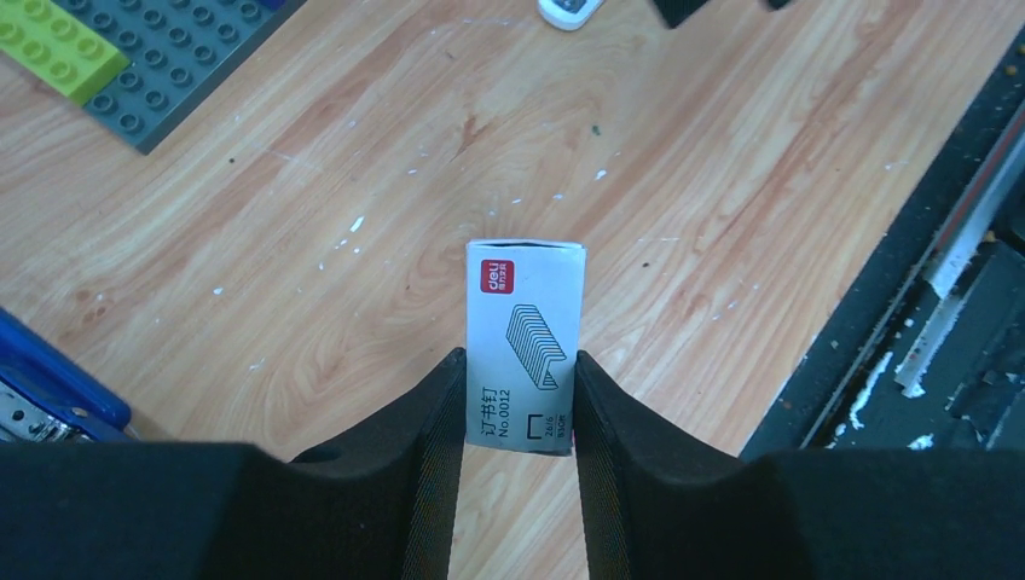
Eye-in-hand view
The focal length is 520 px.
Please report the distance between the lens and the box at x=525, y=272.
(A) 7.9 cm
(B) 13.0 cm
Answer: B
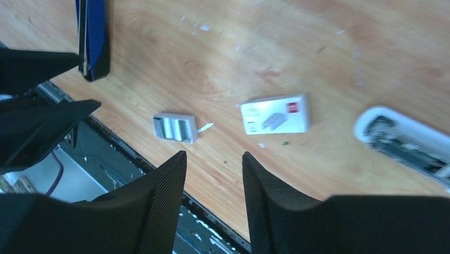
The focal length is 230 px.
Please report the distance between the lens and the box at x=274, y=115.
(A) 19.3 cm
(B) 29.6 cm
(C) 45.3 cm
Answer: A
